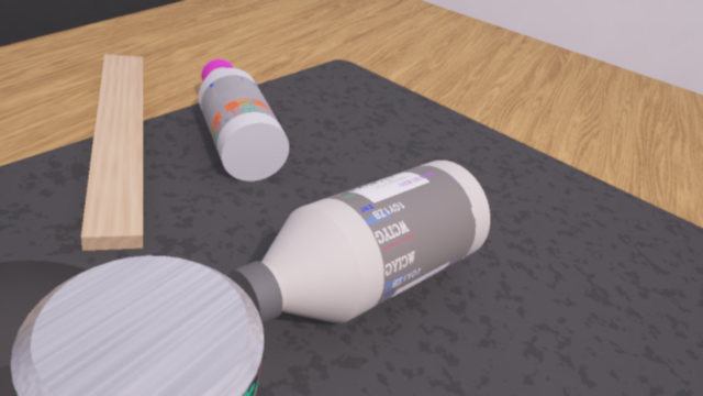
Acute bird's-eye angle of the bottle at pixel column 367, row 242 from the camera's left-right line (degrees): 42
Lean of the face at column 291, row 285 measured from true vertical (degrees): 33
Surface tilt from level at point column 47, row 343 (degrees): 0
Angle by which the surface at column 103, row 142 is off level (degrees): 0
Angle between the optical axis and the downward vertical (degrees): 55
